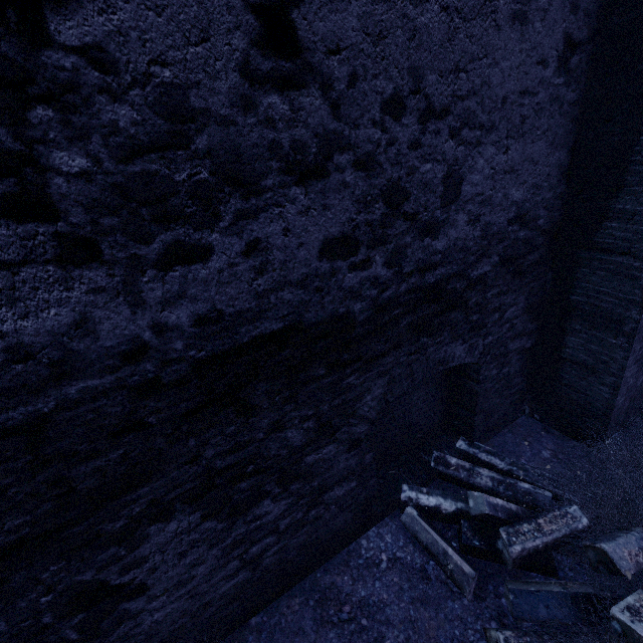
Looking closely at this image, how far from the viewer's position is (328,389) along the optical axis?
2.27 meters

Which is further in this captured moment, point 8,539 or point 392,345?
point 392,345

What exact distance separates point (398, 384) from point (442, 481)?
1.68 meters

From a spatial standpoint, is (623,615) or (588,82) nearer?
(623,615)

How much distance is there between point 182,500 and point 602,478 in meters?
3.67

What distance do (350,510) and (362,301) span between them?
1.97 m

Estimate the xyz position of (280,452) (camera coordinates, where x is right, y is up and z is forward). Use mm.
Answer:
(-282, -909, 2229)

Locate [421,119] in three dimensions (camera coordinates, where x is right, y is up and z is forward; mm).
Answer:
(609, 1234, 1960)

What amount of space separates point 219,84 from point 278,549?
10.0ft

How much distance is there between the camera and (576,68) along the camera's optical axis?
2.57 m

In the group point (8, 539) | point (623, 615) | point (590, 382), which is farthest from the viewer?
point (590, 382)

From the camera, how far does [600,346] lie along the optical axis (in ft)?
10.7

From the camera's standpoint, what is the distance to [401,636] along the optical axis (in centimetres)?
243

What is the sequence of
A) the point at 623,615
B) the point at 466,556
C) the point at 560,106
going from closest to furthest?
the point at 623,615 → the point at 560,106 → the point at 466,556

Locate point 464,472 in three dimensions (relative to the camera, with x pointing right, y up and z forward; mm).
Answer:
(1526, -1611, 3426)

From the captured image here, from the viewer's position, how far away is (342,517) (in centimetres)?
286

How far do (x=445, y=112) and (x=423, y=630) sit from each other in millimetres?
3696

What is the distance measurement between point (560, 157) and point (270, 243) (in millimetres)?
2830

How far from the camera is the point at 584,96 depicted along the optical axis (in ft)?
9.01

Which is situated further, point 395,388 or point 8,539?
point 395,388

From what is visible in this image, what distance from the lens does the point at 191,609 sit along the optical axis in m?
2.26

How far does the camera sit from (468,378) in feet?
11.5

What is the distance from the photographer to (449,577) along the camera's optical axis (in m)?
2.62
